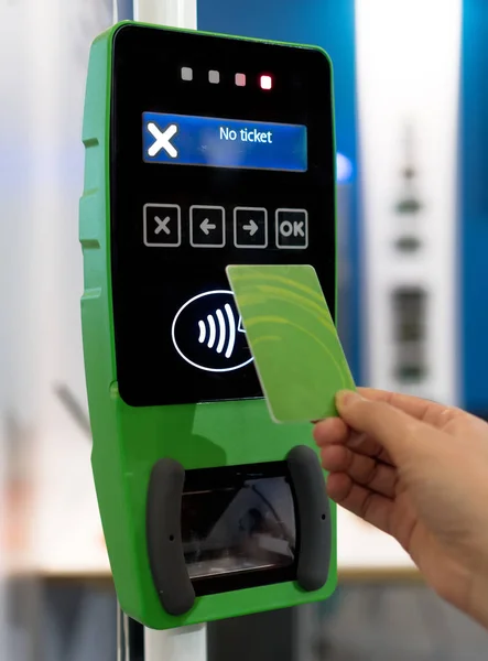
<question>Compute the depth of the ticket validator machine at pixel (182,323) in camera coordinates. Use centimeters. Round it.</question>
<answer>Roughly 63 cm.</answer>
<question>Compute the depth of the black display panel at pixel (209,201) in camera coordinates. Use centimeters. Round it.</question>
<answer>Roughly 64 cm.</answer>
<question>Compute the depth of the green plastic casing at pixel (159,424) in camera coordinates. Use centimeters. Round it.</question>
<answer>Roughly 63 cm.</answer>
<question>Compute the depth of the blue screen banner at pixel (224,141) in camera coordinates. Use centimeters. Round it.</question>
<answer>Roughly 64 cm.</answer>
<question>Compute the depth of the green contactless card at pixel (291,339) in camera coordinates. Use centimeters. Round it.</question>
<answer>Roughly 61 cm.</answer>
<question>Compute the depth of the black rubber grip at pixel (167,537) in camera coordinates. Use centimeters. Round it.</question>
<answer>Roughly 62 cm.</answer>
